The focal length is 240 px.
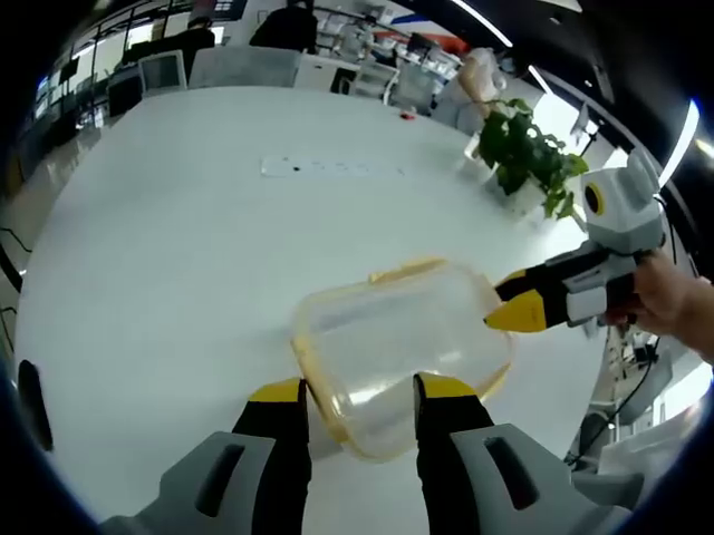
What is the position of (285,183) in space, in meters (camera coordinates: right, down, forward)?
(-0.108, -0.118, 0.302)

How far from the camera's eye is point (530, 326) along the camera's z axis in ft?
0.446

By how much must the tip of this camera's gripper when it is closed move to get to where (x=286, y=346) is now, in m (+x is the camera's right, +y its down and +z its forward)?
(-0.061, 0.013, 0.057)

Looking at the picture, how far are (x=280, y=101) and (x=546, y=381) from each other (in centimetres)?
86.3

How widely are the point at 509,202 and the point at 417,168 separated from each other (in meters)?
0.280

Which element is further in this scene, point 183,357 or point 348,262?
point 348,262

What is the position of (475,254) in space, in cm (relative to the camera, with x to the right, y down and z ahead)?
(18.3, -2.3, 35.4)

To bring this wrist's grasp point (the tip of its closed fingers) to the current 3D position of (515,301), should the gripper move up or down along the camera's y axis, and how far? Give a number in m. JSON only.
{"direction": "up", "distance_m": 0.026}

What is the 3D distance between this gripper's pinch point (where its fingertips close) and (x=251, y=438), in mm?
78

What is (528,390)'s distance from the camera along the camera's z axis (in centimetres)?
22.7

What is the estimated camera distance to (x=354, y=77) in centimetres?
201.0

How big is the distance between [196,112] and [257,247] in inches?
19.50

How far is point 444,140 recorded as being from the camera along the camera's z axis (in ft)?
2.458

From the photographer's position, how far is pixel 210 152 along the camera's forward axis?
0.297 meters

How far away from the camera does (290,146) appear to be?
36.9 cm

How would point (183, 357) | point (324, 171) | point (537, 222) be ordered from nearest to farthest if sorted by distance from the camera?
point (183, 357), point (324, 171), point (537, 222)

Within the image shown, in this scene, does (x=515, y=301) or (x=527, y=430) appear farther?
(x=527, y=430)

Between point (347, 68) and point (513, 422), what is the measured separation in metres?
2.968

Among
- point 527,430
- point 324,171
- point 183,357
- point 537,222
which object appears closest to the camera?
point 183,357

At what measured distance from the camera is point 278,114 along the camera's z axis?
0.455 meters

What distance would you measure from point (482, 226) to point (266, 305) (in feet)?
1.351

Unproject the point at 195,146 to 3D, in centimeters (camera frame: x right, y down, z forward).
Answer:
(-29.2, -21.3, 29.6)

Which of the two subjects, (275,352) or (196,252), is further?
(196,252)

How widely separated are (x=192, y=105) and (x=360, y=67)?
2.384 metres

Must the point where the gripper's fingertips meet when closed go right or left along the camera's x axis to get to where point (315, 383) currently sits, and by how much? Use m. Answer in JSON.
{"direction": "left", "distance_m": 0.023}

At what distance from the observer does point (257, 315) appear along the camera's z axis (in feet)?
0.613

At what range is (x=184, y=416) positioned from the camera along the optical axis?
114mm
